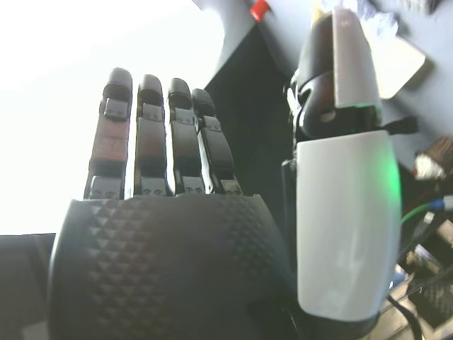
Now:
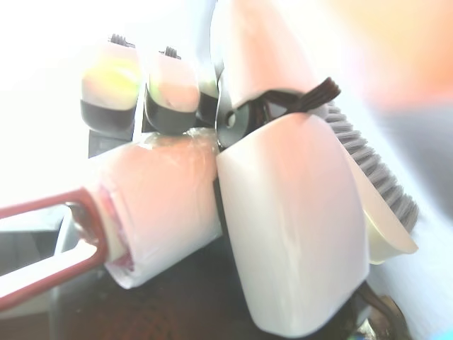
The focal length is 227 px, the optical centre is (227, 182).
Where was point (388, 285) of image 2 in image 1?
[441, 121]
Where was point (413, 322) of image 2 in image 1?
out of view
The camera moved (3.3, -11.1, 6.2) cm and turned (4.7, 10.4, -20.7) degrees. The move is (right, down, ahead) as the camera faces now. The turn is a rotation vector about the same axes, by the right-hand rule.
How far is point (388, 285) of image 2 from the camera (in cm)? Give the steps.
In image 1: (441, 121)
Lens distortion: too large to triangulate
Estimated depth: about 33.5 cm
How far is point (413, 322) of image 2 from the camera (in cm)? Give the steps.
In image 1: out of view, so can't triangulate
Estimated depth: about 30.5 cm
